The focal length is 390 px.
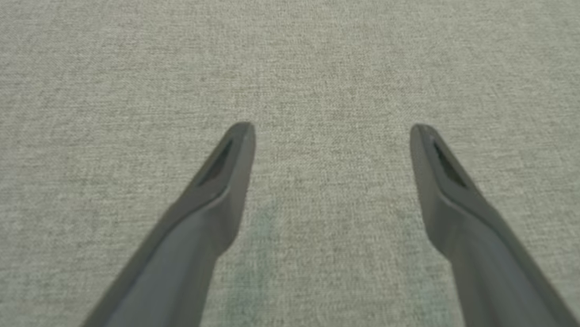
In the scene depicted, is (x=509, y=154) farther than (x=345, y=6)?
No

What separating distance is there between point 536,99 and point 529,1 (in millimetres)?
89

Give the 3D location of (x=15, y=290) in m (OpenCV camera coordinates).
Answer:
(-0.079, 0.036, 0.120)

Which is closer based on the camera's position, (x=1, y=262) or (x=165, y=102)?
(x=1, y=262)

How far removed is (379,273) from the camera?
0.122 m

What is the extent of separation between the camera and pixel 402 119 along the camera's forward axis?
6.08 inches

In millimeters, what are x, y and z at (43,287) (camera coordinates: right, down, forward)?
(-71, 35, 120)

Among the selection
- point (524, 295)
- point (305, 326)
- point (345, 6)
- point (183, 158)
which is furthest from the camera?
point (345, 6)

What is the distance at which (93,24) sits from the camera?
0.188 meters

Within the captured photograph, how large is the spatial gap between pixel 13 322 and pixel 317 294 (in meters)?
0.085

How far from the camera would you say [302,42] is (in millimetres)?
181

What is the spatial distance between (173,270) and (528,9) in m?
0.233

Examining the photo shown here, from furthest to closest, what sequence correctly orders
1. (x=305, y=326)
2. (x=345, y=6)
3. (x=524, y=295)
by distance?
(x=345, y=6) → (x=305, y=326) → (x=524, y=295)

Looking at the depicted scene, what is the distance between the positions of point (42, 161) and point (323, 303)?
0.357ft

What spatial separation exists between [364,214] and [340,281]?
0.93 inches

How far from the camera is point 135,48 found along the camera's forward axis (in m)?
0.177

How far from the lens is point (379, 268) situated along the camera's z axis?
0.123m

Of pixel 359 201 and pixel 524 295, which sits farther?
pixel 359 201

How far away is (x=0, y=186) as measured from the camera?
13.8 centimetres

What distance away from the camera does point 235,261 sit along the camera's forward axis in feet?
0.407

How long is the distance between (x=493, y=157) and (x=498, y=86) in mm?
42

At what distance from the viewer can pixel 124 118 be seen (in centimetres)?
15.4

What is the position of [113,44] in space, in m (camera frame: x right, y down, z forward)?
(-0.081, -0.055, 0.178)
